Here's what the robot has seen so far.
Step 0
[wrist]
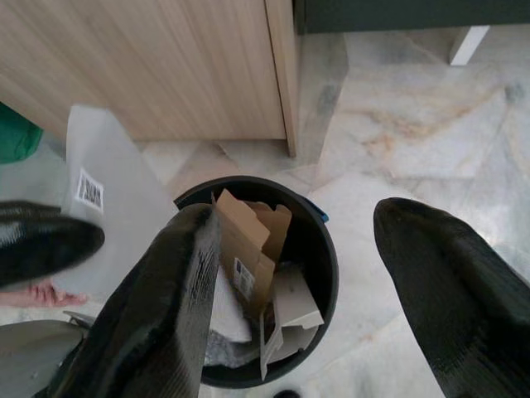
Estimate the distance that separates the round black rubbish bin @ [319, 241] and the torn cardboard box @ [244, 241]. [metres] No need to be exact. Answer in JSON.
{"value_m": 0.11}

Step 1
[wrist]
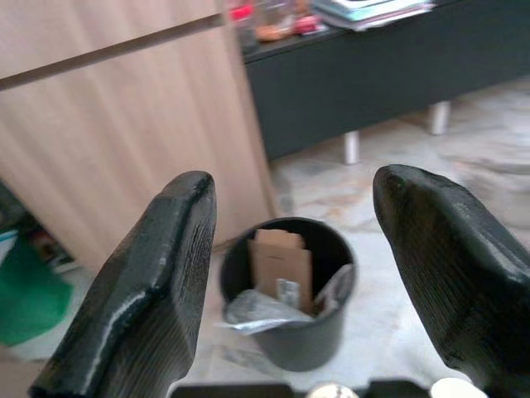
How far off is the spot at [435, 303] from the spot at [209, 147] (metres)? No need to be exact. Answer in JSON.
{"value_m": 0.78}

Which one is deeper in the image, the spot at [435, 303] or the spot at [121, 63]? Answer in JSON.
{"value": "spot at [121, 63]"}

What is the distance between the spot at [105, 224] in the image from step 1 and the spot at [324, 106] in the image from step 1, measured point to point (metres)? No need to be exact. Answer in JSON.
{"value_m": 0.70}

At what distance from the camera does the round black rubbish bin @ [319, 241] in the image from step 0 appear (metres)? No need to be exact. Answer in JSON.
{"value_m": 0.49}

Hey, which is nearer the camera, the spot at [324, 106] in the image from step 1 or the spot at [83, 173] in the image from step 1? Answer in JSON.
{"value": "spot at [83, 173] in the image from step 1"}

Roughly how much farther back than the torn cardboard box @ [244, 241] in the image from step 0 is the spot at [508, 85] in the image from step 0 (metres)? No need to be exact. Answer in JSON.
{"value_m": 0.27}

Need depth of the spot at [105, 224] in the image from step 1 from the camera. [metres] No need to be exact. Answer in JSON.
{"value_m": 0.87}

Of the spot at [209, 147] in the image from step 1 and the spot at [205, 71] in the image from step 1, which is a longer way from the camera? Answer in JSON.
{"value": "spot at [209, 147] in the image from step 1"}

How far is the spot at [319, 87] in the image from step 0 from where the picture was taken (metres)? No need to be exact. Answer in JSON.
{"value_m": 0.83}

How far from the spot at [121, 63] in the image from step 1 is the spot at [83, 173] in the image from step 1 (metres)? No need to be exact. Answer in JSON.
{"value_m": 0.27}

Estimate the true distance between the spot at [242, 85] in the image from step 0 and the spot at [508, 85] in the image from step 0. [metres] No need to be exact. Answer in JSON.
{"value_m": 0.62}

